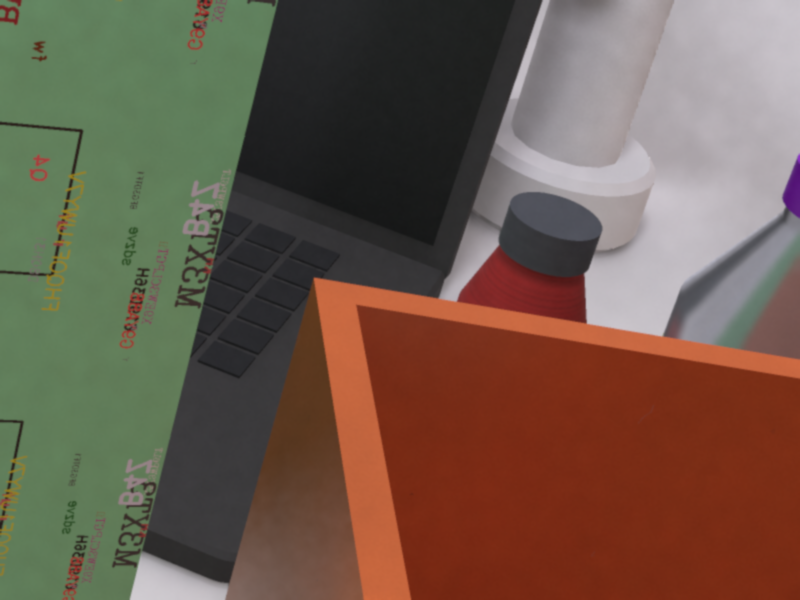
(1) Which object has the greater depth, point (291, 295) or point (717, 429)?
Solution: Point (291, 295).
(2) Which object has the greater depth, point (616, 97) or point (253, 447)?
Solution: Point (616, 97).
(3) Which object has the greater depth, point (285, 144) or point (42, 215)?
Solution: Point (285, 144).
(4) Any idea how far point (27, 336) is from point (42, 215)? No need to be exact.
Solution: 2cm.
(5) I'd like the distance from the camera to point (27, 336). No need to be exact.
Solution: 33cm.
